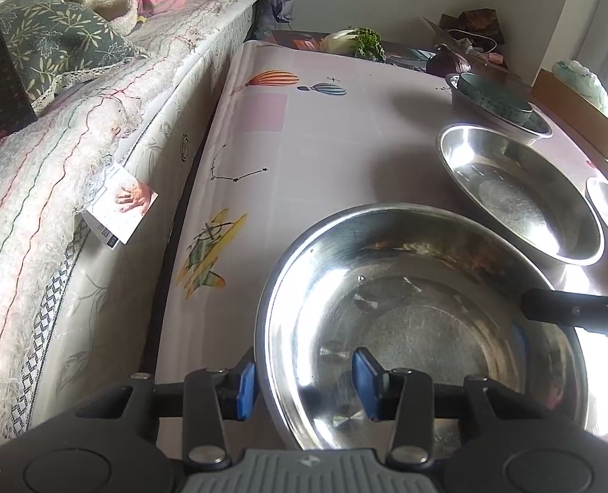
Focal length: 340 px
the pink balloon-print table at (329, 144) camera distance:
319 mm
